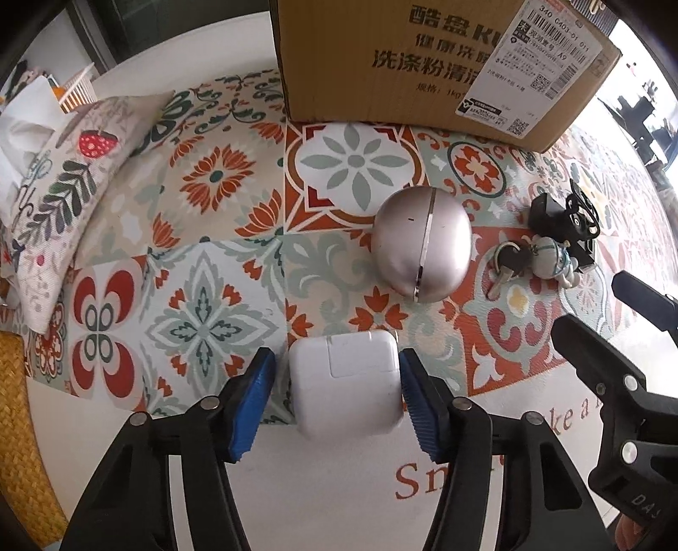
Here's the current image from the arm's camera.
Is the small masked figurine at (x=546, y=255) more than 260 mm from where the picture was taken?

no

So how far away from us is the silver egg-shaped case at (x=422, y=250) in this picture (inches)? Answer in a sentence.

The range from the camera to the silver egg-shaped case at (x=422, y=250) is 4.4 in.

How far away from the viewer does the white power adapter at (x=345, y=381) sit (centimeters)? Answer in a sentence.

Seen from the camera, the white power adapter at (x=345, y=381) lies at a depth of 9.7 cm.

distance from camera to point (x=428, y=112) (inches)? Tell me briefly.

Point (x=428, y=112) lies at roughly 5.7 in from the camera.

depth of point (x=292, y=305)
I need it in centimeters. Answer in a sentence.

Seen from the camera, point (x=292, y=305) lies at a depth of 13.2 cm.

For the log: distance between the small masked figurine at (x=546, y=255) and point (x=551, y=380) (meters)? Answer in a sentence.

The actual distance between the small masked figurine at (x=546, y=255) and point (x=551, y=380) is close to 0.085 m.

